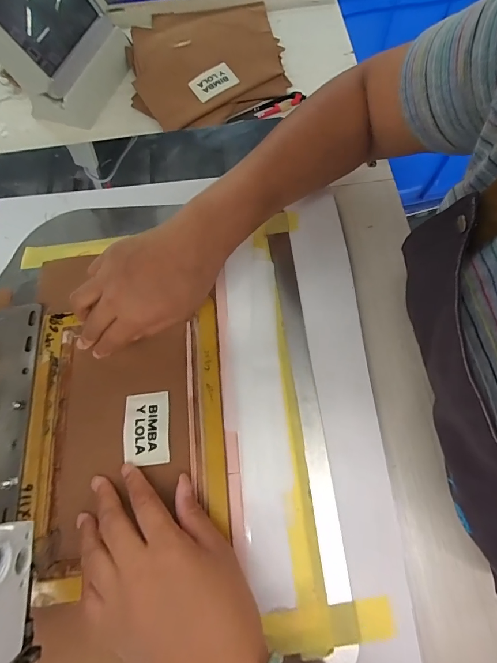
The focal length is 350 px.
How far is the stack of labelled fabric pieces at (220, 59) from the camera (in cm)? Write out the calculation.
Opposite edges: (133, 82), (289, 82)
Real span: about 22.0 cm
Apparent span = 289 - 133 = 156 px
Distance = focal length * real span / apparent span = 350 * 22.0 / 156 = 49.4 cm
